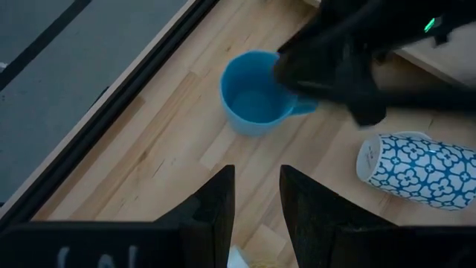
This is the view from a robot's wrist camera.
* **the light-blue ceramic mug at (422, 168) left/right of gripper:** right
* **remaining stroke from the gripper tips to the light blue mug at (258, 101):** 10.0 inches
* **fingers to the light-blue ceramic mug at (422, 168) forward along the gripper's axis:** 5.7 inches
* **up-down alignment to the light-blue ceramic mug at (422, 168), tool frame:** down 2.8 inches
